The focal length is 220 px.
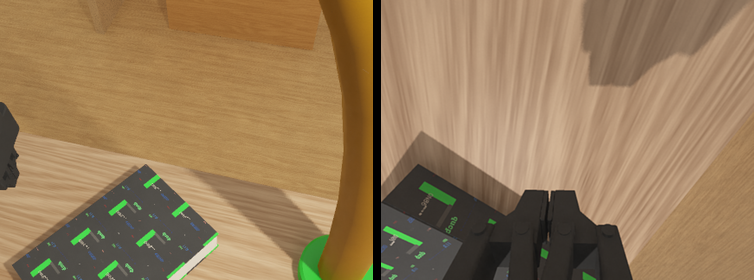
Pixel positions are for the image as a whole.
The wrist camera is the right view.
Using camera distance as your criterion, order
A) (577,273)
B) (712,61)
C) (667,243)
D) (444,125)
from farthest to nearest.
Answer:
(667,243)
(577,273)
(444,125)
(712,61)

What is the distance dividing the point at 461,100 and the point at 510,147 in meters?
0.042

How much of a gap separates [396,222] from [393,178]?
0.145 feet

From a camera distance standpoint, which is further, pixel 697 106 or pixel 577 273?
pixel 577 273

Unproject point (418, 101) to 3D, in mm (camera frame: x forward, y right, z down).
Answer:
(130, -90, -23)

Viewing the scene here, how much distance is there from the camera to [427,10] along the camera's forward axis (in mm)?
103

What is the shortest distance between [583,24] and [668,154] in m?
0.096

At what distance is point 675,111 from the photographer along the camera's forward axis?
0.125 meters

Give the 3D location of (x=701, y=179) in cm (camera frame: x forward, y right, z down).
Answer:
(109.7, 68.0, 20.3)

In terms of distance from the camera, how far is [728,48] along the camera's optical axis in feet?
0.346

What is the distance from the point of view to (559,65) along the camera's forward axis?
4.49 inches

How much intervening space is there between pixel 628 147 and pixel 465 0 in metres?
0.119

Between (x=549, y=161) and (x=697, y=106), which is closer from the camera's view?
(x=697, y=106)

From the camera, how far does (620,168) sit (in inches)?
5.95

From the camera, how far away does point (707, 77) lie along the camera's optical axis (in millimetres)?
114

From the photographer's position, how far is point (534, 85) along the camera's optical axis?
121 millimetres

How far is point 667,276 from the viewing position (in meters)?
1.655
